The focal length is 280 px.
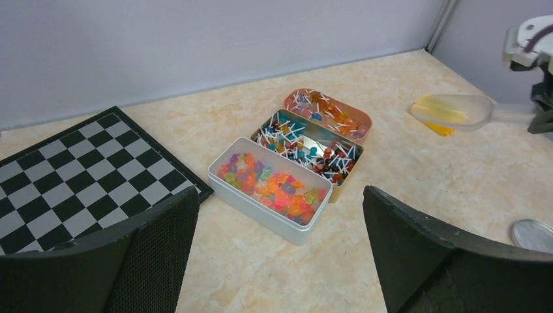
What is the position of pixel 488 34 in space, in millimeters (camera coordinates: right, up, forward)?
(563, 331, 757)

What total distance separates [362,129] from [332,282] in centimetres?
31.0

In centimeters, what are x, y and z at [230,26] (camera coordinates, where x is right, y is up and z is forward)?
(-11.2, 28.9, 62.2)

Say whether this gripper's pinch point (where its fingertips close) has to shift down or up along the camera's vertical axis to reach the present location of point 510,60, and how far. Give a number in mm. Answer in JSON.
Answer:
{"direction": "up", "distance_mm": 127}

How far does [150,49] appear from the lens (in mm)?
588

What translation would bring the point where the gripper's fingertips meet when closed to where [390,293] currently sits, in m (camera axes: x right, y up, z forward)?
(0.044, -0.035, -0.038)

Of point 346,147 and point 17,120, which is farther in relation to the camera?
point 17,120

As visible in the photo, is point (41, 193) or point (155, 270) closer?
point (155, 270)

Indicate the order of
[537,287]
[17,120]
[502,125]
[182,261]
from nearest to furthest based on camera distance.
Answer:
[537,287], [182,261], [17,120], [502,125]

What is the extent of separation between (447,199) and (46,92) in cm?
81.1

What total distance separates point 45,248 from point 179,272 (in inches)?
16.19

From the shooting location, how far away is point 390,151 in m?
0.587

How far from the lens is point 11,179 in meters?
0.464

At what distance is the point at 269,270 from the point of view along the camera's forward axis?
416 millimetres

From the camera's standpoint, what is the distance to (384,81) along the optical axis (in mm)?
756

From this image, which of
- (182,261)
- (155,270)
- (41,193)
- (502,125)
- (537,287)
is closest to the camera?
(537,287)

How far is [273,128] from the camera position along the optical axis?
0.570m

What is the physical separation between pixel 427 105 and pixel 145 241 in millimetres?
686

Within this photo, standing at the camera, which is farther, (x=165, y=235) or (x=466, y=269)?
(x=165, y=235)

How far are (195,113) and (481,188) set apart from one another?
1.984 ft

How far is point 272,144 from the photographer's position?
0.546 metres

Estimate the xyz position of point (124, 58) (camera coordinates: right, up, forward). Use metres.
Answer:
(-0.325, 0.204, 0.579)

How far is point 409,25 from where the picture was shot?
0.833 meters

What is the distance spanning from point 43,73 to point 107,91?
0.110 meters

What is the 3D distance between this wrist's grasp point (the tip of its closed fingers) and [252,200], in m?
0.284

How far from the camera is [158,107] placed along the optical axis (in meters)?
0.632

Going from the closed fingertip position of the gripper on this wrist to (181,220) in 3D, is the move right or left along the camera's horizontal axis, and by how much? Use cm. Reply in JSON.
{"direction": "left", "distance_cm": 4.3}
